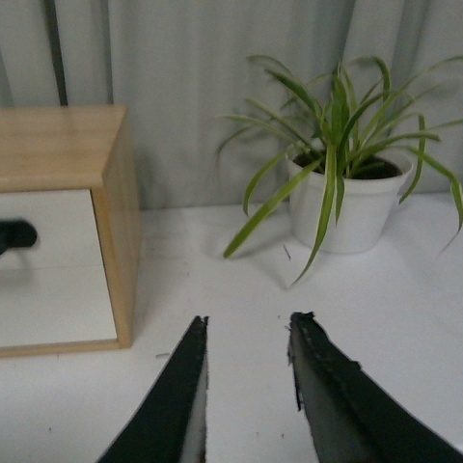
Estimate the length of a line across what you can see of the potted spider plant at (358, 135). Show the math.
Actual size ≈ 28.6 cm
Opposite edges: (358, 58), (358, 251)
Size in pixels = 251 - 58 = 193 px
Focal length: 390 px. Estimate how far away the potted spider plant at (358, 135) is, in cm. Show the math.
Distance = focal length · actual size / size in pixels = 390 · 28.6 / 193 = 57.8 cm
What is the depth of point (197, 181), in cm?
67.8
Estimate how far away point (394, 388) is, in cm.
38.6
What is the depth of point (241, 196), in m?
0.706
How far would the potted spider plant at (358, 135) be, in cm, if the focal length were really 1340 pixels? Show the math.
Distance = focal length · actual size / size in pixels = 1340 · 28.6 / 193 = 198.6 cm
